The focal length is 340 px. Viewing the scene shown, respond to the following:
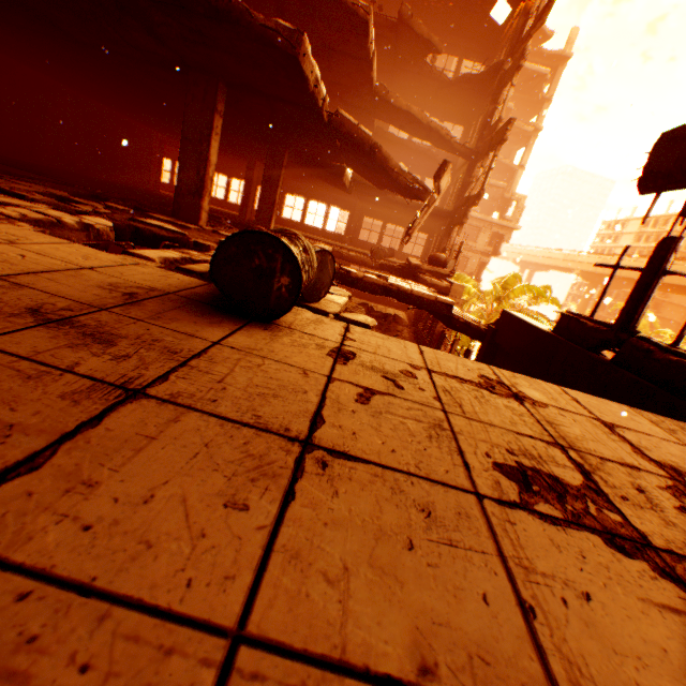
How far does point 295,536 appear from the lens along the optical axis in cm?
75

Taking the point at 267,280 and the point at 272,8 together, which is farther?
the point at 272,8

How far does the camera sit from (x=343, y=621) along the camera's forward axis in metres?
0.61

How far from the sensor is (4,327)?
1229mm

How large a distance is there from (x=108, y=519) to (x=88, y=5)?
766 centimetres

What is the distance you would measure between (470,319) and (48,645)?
27.8 ft

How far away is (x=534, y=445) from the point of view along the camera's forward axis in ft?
4.98

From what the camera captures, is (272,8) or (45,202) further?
(272,8)

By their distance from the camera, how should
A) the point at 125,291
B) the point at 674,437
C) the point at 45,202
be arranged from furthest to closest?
the point at 45,202 → the point at 674,437 → the point at 125,291

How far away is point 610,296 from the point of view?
251 ft

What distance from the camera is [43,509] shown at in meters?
0.65

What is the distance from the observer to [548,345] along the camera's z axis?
5289 millimetres

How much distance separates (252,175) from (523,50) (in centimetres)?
1176

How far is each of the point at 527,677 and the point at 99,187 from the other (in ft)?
40.1

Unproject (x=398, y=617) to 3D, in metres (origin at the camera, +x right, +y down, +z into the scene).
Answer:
(0.10, 0.52, 0.64)

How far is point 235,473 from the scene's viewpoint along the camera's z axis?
0.87m

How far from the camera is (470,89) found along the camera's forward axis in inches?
657

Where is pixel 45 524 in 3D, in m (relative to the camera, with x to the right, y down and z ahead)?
(-0.54, 0.33, 0.63)

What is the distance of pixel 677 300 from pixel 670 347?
3574 inches

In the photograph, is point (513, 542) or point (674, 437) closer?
point (513, 542)

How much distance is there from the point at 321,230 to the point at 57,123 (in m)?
12.9

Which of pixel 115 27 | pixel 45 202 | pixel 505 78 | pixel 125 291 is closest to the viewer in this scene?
pixel 125 291

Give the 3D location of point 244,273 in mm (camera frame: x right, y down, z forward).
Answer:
(-572, -403, 2000)
